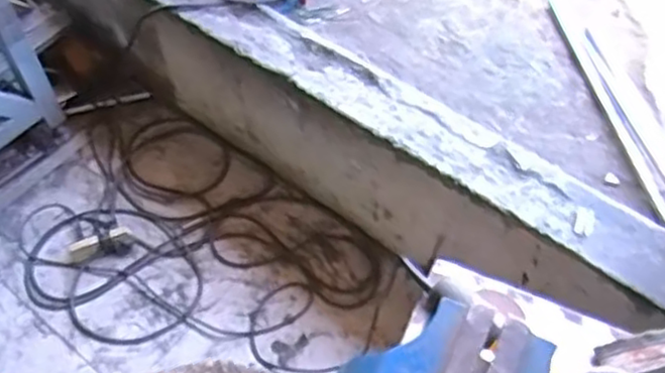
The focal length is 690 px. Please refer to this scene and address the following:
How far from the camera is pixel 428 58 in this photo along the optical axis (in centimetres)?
151.9

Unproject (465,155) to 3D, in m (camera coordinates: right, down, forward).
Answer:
(0.238, -0.055, 1.230)

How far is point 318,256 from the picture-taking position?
1539mm

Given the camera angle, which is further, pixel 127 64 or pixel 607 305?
pixel 127 64

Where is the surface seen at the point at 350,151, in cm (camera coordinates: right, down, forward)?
(3.6, -6.9, 136.6)

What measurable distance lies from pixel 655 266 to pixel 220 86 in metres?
0.971

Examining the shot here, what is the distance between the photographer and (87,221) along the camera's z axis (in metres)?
1.578

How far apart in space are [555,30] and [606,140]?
1.100ft

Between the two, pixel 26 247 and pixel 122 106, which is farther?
pixel 122 106

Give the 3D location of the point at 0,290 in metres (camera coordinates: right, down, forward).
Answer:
(-0.733, 0.231, 1.508)

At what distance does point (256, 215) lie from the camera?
1.592 meters

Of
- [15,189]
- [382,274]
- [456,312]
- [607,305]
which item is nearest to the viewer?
[456,312]

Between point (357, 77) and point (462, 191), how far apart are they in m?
0.315

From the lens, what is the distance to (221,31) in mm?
1415

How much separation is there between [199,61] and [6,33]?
401 millimetres

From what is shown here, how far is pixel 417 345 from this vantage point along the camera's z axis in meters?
0.615

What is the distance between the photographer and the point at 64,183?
165.0 centimetres

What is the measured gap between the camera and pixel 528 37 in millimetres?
1562

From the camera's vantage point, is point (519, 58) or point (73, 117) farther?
point (73, 117)

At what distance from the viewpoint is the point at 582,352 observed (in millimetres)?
838

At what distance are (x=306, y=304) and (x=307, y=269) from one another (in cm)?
8.5

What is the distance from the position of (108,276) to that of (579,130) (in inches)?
41.30

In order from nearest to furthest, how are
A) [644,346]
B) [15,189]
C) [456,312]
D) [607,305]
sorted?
1. [456,312]
2. [644,346]
3. [607,305]
4. [15,189]
